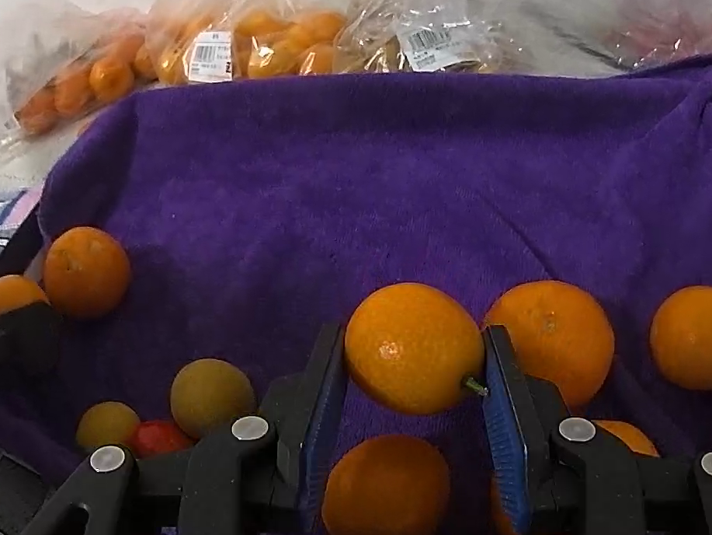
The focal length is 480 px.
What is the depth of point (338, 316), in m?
0.168
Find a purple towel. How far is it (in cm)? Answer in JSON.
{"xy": [404, 186], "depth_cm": 21.3}
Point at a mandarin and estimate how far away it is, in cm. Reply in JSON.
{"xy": [411, 346], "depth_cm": 10.0}
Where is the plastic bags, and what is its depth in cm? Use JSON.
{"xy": [248, 46], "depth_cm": 28.2}
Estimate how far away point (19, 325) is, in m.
0.109
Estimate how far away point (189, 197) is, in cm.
22.3
